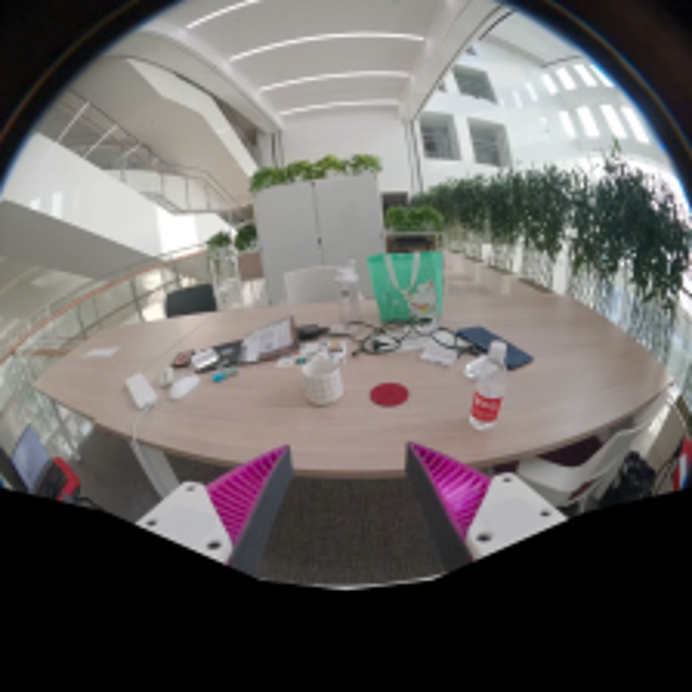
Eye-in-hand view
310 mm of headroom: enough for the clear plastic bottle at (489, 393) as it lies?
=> yes
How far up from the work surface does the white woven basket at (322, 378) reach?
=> Its top is 77 mm up.
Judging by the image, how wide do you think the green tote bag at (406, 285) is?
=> About 240 mm, judging by the image.
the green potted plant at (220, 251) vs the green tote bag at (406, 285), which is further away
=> The more distant is the green potted plant.
